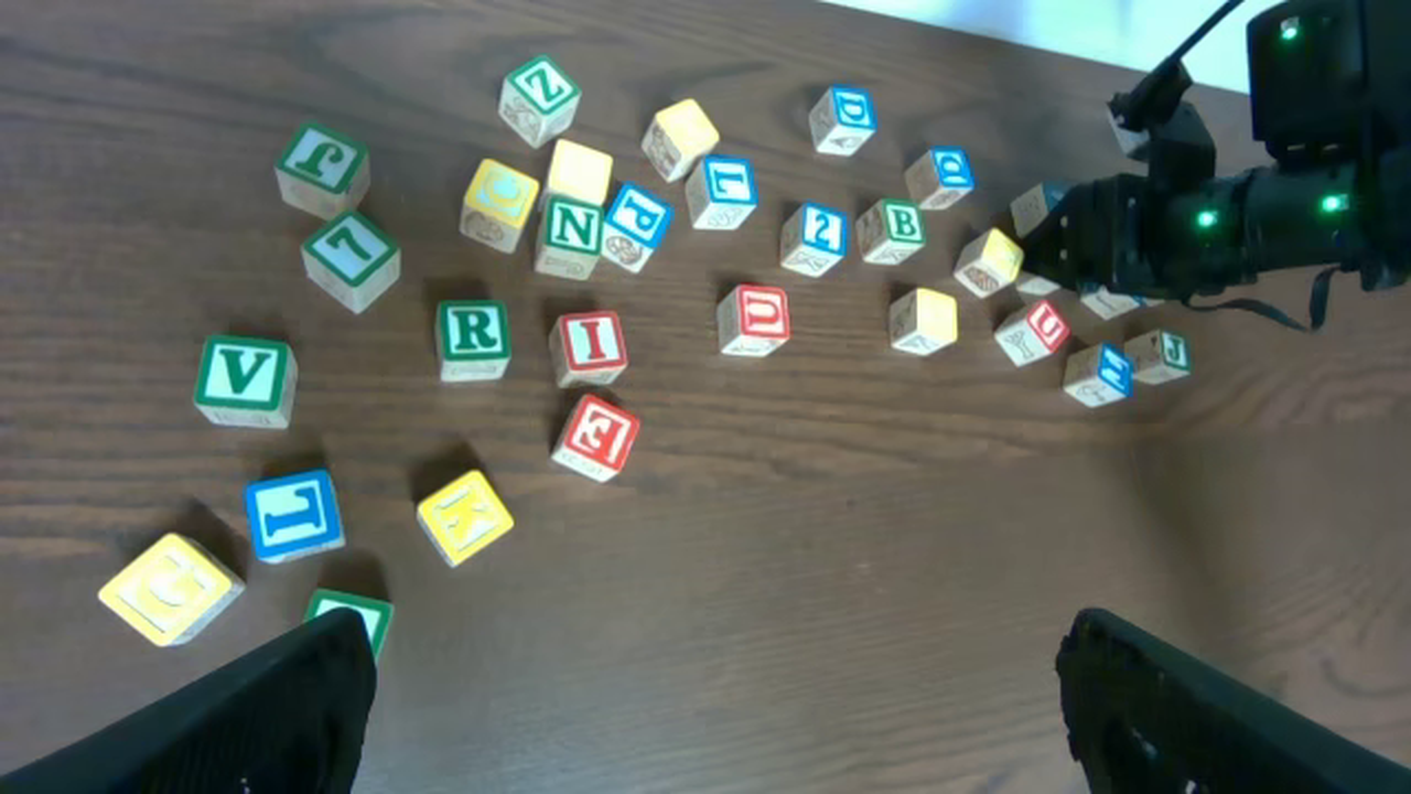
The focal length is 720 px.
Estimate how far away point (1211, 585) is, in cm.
51.8
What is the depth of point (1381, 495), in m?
0.64
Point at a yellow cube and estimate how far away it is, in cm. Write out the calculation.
Position in the image: (464, 517)
Edge pixels: (430, 540), (498, 494)
Size in pixels = √((498 − 430)² + (540 − 494)²) = 82 px
Physical size ≈ 3.3 cm
Distance = focal length × physical size / size in pixels = 720 × 3.3 / 82 = 29.0 cm
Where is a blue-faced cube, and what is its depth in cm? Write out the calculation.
Position in the image: (292, 503)
Edge pixels: (285, 478), (302, 556)
Size in pixels = √((302 − 285)² + (556 − 478)²) = 80 px
Physical size ≈ 3.2 cm
Distance = focal length × physical size / size in pixels = 720 × 3.2 / 80 = 28.8 cm
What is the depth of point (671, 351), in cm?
40.1
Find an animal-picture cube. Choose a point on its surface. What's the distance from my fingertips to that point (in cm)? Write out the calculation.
Where the fingertips would meet: at (703, 651), depth ≈ 9.5 cm
Animal-picture cube: at (325, 166), depth ≈ 32.5 cm
Forward = object depth − fingertip depth = 32.5 − 9.5 = 23.0 cm
Right of the fingertips ≈ -17.5 cm
Down from the fingertips ≈ -13.9 cm
Total distance = √(forward² + right² + down²) = √(23.0² + (-17.5)² + (-13.9)²) = 32.1 cm
